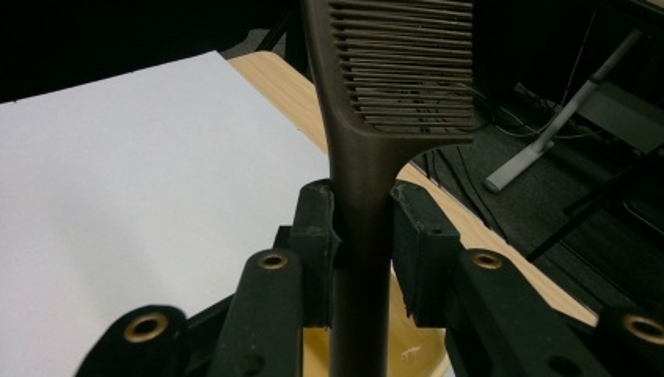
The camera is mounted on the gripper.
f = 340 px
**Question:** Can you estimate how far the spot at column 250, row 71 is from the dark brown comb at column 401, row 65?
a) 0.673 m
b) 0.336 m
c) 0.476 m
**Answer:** c

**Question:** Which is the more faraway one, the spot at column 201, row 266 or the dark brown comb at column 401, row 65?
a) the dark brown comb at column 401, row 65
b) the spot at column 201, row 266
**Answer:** b

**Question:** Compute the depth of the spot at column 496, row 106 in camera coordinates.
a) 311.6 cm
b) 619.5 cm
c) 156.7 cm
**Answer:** c

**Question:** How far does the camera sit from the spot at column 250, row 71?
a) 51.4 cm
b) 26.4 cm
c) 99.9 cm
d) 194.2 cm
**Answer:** a

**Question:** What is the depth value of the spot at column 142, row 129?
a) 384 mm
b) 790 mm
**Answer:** a

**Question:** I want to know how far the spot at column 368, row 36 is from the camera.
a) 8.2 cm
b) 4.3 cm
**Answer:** a

